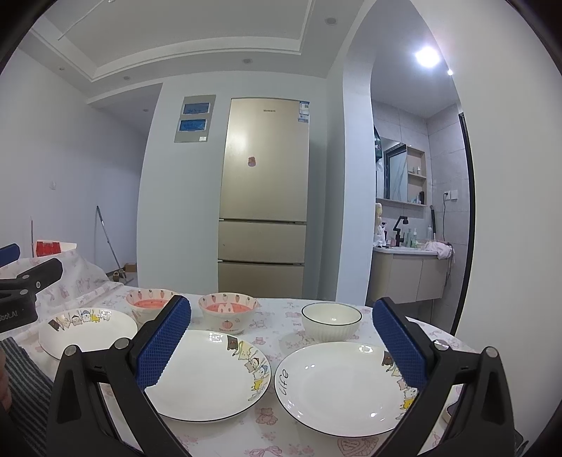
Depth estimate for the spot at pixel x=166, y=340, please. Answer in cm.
7.7 cm

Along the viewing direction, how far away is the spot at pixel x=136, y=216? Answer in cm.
320.2 cm

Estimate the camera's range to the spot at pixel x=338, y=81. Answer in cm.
137.8 cm

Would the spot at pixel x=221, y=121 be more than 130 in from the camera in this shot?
no

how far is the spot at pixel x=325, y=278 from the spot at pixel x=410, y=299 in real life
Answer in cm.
72.6 cm

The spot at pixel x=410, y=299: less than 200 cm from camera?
yes

